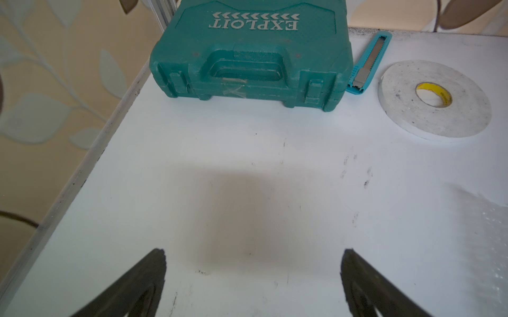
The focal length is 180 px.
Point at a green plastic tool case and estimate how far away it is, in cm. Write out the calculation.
Pixel: (251, 52)
Edges: (150, 55), (351, 55)
Size in pixels = 351 − 150 = 201 px
Physical size ≈ 23.5 cm
Depth = focal length × physical size / size in pixels = 180 × 23.5 / 201 = 21.0 cm
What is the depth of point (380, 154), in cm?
20.5
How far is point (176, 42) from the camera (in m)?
0.224
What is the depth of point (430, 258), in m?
0.158
